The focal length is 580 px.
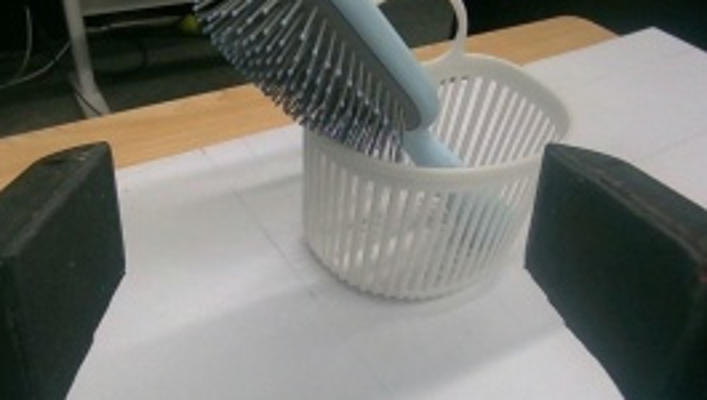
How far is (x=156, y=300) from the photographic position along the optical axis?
0.295 meters

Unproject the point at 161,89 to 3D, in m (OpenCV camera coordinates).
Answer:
(-0.587, -0.337, 1.725)

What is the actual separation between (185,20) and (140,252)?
1861mm

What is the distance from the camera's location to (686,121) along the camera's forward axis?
51.9cm

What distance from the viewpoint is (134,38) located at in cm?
195.9

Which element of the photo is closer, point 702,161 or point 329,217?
point 329,217

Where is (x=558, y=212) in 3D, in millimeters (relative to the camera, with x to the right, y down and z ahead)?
(35, 2, 104)

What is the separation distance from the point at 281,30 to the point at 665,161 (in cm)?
37.1

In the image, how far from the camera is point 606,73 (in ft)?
1.879

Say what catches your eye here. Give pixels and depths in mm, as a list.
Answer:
- hairbrush [321,30]: 213 mm

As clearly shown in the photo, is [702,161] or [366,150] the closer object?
[366,150]

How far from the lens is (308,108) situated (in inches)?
9.49

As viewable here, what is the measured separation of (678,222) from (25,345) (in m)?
0.088

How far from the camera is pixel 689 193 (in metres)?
0.440

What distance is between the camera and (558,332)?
319 millimetres

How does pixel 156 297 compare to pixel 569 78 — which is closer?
pixel 156 297

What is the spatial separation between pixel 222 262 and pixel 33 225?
25.2 cm

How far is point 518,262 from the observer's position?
0.356 metres
